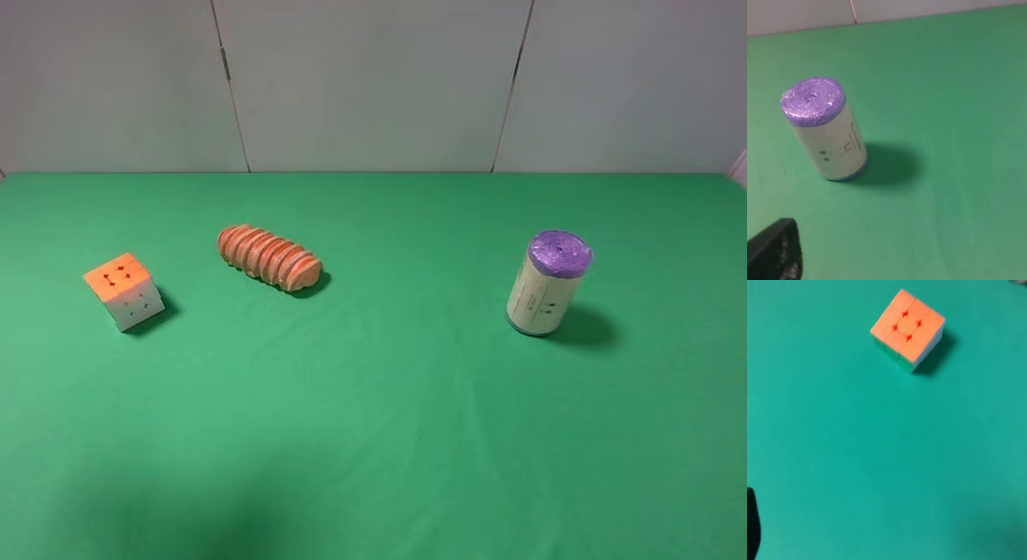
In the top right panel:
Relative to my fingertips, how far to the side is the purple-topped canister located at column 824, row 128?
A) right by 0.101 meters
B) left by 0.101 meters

B)

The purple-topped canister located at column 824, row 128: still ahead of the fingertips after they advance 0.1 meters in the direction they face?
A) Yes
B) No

A)

